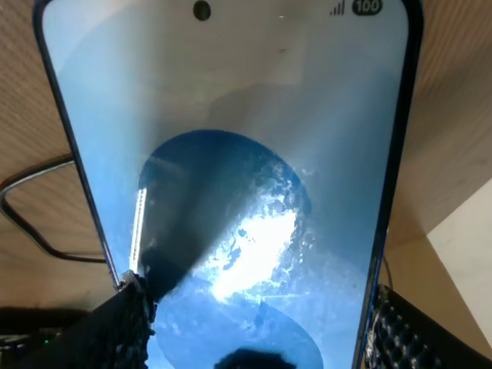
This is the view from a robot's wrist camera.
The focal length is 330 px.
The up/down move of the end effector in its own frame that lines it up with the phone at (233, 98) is 58 millimeters up.
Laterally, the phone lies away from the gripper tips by 5 millimeters to the left.
